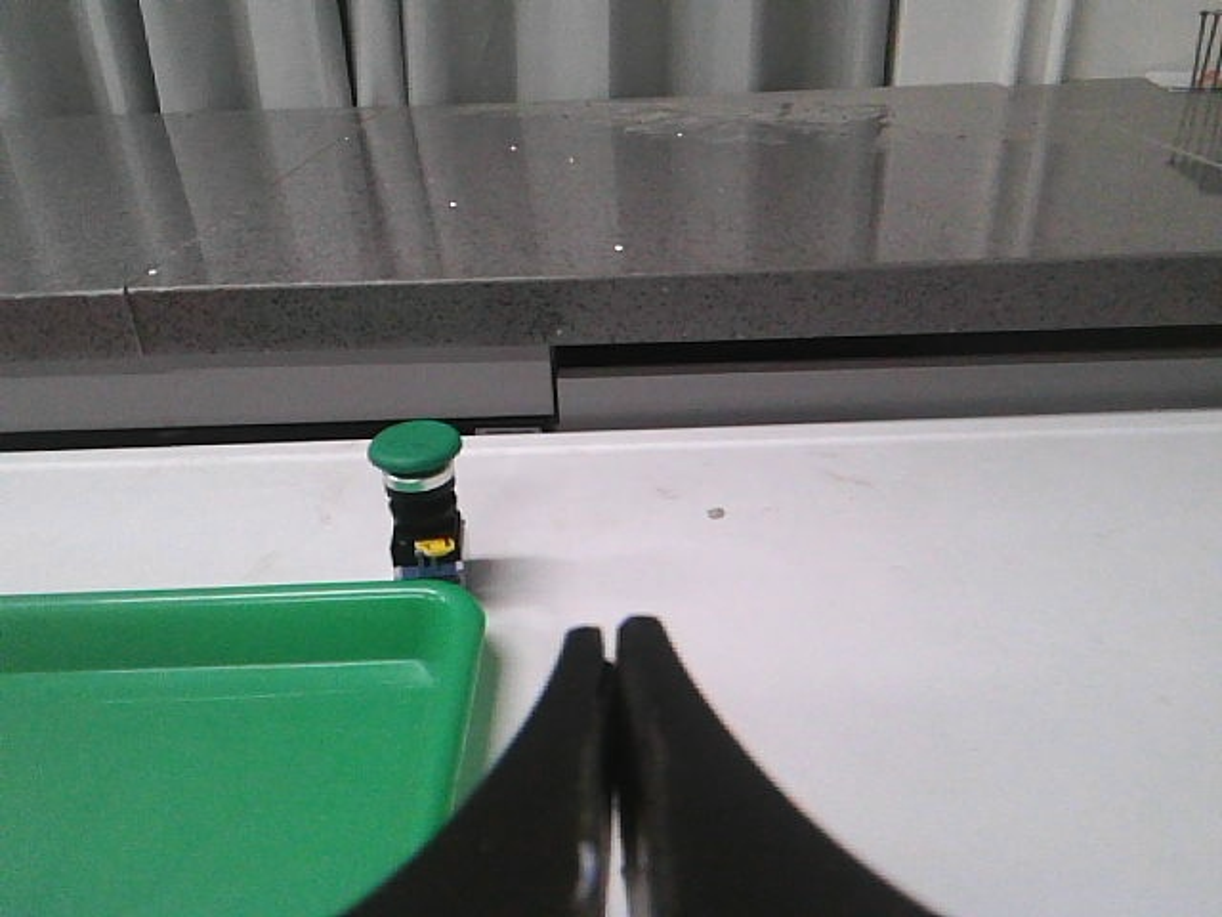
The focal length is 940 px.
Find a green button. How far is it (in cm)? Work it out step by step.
Pixel: (417, 447)
Opposite edges: (369, 448), (459, 448)
Apparent size = 459 - 369 = 90 px
Real size ~ 3.7 cm
Distance from the camera = focal length * real size / apparent size = 940 * 3.7 / 90 = 38.6 cm
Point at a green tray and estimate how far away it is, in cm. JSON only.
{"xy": [218, 749], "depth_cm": 34.9}
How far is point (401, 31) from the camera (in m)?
1.066
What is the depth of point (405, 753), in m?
0.345
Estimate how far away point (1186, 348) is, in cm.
54.6
